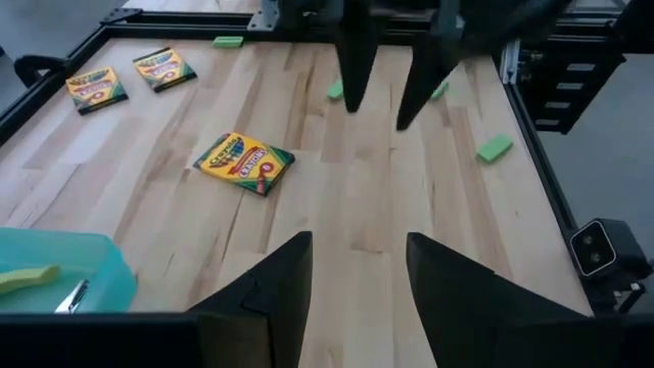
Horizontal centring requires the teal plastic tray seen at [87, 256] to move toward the right.
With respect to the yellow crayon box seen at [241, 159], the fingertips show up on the right side of the frame.
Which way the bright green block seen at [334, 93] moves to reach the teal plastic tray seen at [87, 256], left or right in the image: left.
